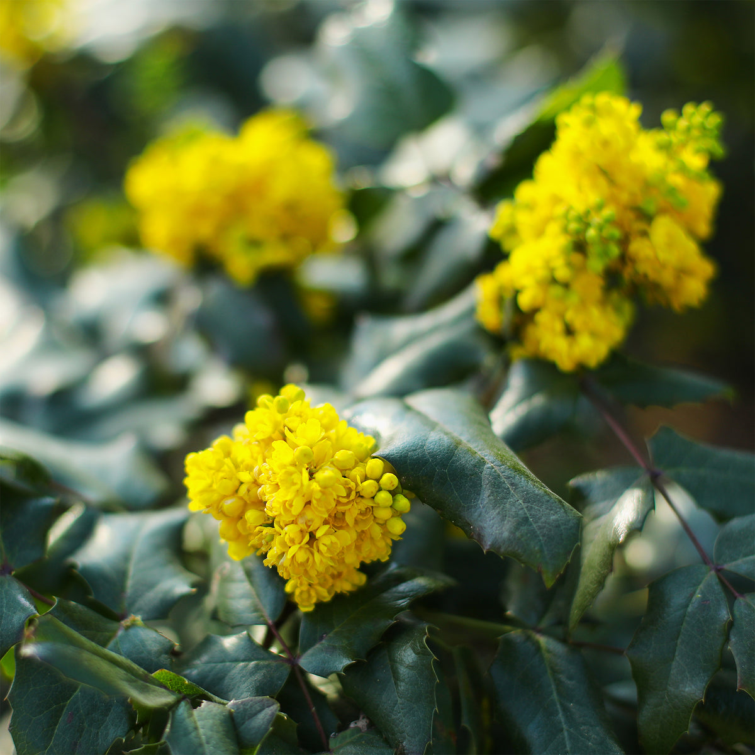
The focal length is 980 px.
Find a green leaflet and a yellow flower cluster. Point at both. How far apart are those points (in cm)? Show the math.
Green leaflet: pixel (472, 477), depth ~ 20.7 cm
Yellow flower cluster: pixel (604, 230), depth ~ 23.1 cm
Gap in the image plane ~ 6.5 cm
Depth gap = 23.1 - 20.7 = 2.4 cm
Total distance = sqrt(gap in the image plane**2 + depth gap**2) = sqrt(6.5**2 + 2.4**2) = 6.9 cm
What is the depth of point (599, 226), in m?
0.231
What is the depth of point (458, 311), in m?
0.274
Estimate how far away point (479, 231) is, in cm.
28.5
